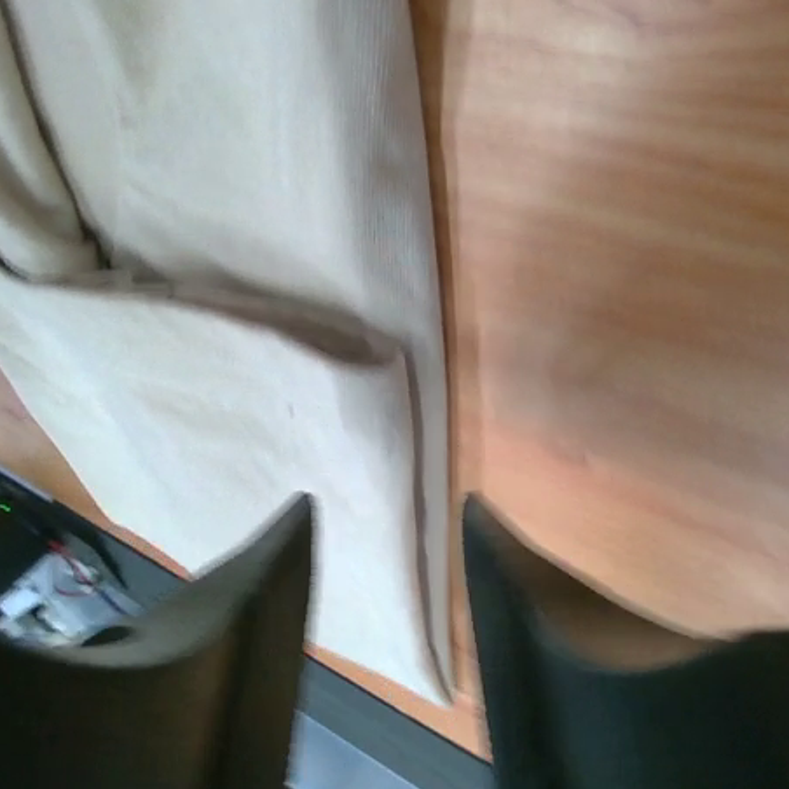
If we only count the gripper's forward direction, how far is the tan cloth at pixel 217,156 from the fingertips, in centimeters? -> Approx. 5.8 cm.
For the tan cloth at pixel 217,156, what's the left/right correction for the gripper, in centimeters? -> Probably 3.8 cm left.
